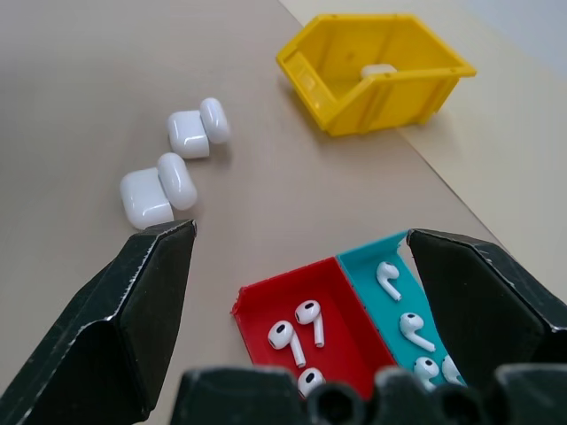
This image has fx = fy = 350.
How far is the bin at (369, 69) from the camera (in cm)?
37.8
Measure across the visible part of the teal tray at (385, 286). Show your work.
Actual span: about 8.6 cm
Opposite edges: (371, 242), (412, 366)
Span in pixels = sqrt((412 - 371)^2 + (366 - 242)^2) = 131 px
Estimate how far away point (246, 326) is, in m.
0.226
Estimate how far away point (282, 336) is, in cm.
21.6
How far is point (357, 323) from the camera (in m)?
0.227
